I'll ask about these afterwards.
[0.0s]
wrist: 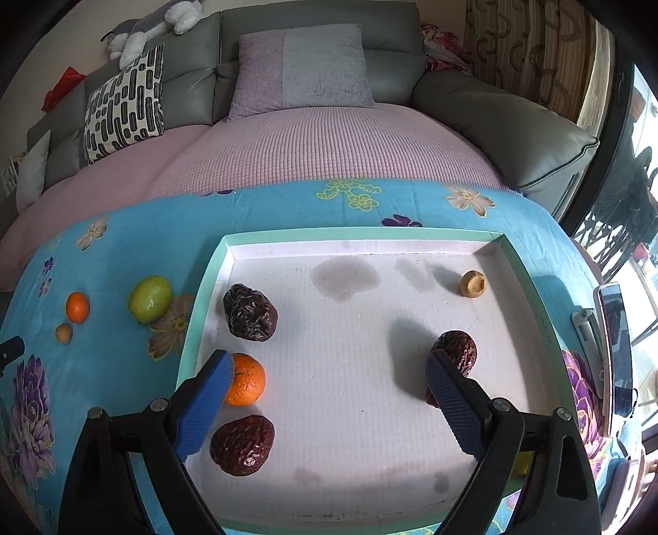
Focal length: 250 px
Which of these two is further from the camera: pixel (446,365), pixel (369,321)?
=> Pixel (369,321)
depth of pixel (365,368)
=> 174 mm
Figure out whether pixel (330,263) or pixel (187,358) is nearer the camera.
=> Pixel (187,358)
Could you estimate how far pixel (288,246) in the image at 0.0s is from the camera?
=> 232 mm
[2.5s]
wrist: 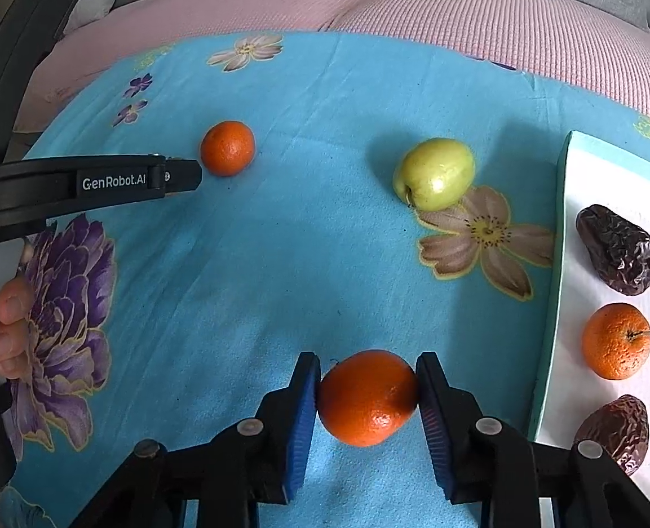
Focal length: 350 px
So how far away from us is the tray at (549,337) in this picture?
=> 120 mm
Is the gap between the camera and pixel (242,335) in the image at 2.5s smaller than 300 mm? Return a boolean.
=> True
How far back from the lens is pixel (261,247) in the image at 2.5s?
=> 190 mm
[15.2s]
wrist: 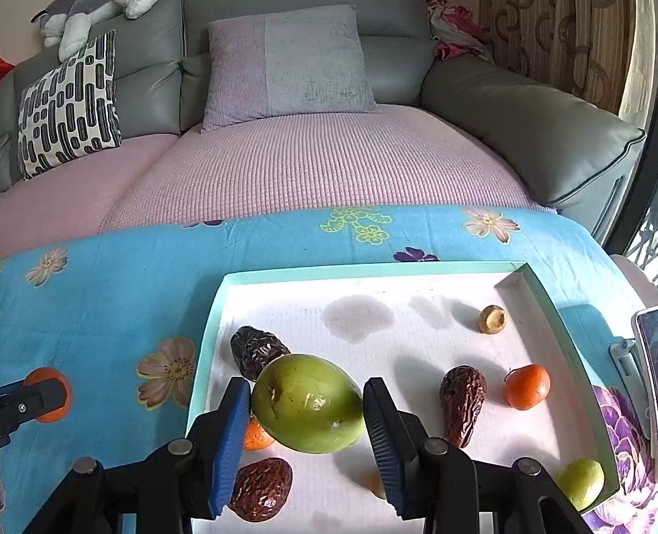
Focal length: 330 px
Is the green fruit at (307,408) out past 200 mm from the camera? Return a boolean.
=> False
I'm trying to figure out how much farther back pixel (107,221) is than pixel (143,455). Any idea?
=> 291 mm
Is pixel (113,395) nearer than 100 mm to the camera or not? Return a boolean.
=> False
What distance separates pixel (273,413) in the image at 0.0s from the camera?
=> 155 mm
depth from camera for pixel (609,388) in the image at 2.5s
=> 116 mm
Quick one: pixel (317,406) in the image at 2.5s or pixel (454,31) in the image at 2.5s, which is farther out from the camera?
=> Pixel (454,31) in the image at 2.5s
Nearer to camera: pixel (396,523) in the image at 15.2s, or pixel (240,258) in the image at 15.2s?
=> Pixel (396,523) in the image at 15.2s
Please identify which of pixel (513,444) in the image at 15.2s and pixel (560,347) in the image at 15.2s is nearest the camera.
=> Pixel (513,444) in the image at 15.2s
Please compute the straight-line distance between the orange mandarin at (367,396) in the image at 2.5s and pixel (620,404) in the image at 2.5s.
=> 109 mm
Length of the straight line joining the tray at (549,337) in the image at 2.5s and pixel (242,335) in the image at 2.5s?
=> 141 mm
